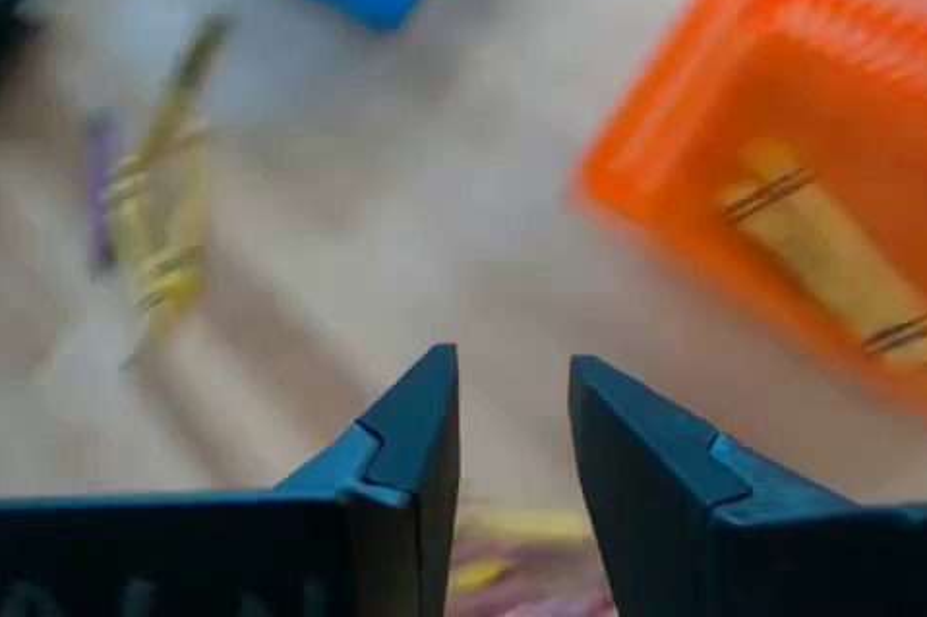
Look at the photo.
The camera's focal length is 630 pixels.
- distance from fingertips to the orange basket seen at x=873, y=45 (meters): 0.19
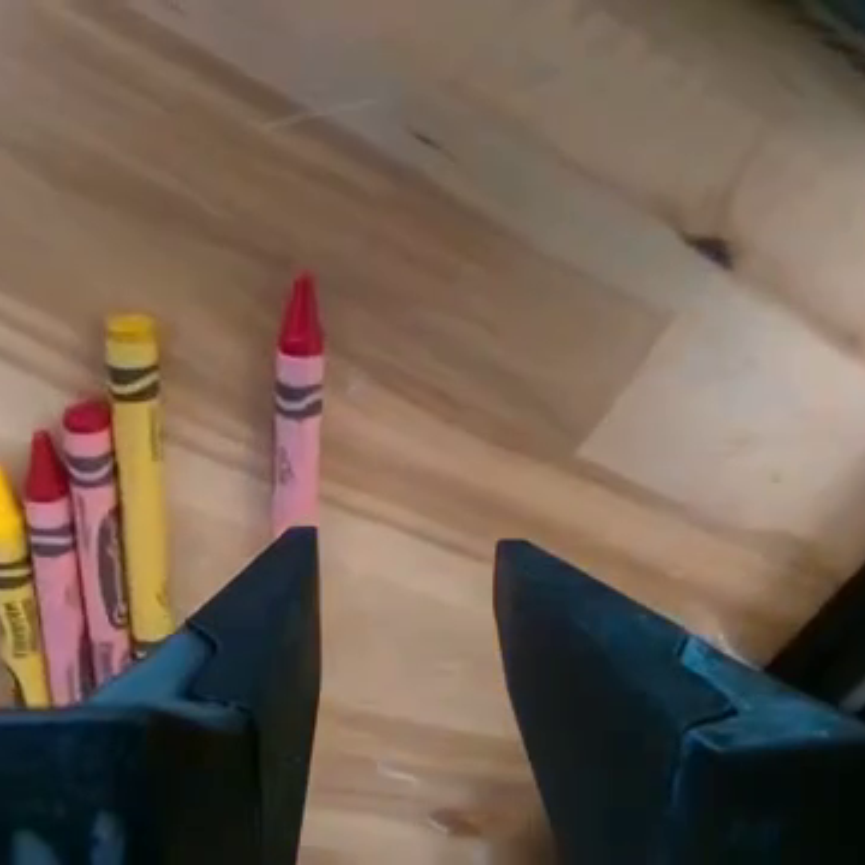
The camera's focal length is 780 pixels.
- distance from fingertips to the red crayon seen at x=46, y=503 (meters): 0.07
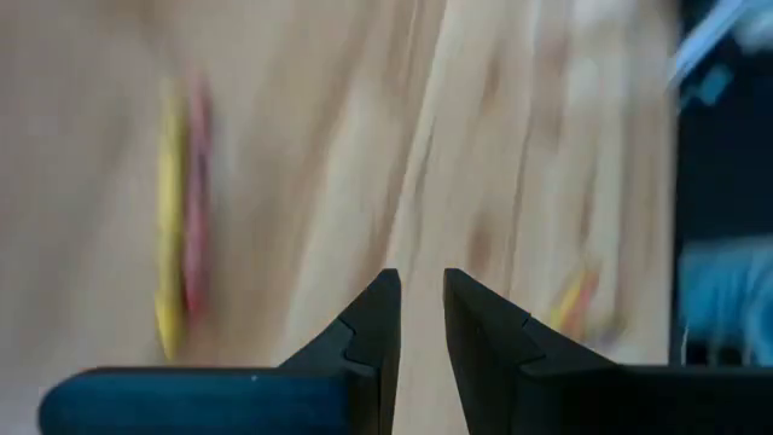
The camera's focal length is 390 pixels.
- distance from fingertips to the yellow crayon seen at x=170, y=308 (meters): 0.10
